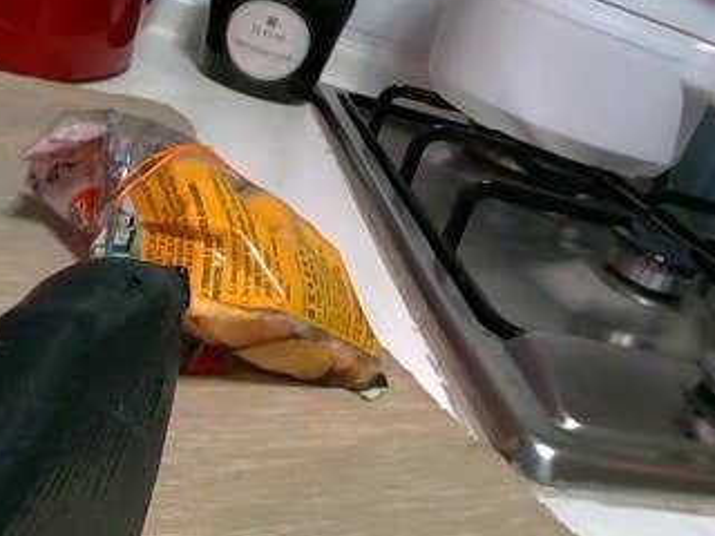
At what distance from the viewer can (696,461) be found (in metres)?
0.31

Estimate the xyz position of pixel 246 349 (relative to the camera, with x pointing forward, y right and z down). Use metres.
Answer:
(0.268, -0.032, 0.023)

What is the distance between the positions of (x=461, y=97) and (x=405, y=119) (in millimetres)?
93

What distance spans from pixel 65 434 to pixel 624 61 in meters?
0.50

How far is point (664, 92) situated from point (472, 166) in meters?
0.13

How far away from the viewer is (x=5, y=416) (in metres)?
0.07

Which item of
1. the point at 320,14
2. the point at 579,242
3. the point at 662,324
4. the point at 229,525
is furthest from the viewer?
the point at 320,14

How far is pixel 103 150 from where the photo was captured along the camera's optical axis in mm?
299

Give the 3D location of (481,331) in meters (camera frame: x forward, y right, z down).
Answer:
(0.359, 0.050, 0.025)

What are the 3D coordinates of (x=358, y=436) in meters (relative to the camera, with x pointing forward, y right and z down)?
(0.274, 0.001, 0.050)

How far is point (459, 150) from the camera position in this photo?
614 millimetres

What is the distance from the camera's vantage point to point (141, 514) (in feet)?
0.30

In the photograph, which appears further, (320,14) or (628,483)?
(320,14)

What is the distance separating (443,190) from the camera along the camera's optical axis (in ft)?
1.74

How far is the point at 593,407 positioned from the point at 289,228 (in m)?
0.12

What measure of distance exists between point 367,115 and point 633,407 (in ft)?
1.25

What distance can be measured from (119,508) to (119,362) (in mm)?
13

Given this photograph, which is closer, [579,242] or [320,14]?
[579,242]

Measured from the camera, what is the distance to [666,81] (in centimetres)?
52.2

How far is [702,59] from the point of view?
0.49 m

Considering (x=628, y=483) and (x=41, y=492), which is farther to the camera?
(x=628, y=483)

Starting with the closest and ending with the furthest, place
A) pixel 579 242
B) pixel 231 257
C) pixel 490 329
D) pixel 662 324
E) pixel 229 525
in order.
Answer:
pixel 229 525, pixel 231 257, pixel 490 329, pixel 662 324, pixel 579 242

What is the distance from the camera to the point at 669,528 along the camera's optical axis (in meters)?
0.29
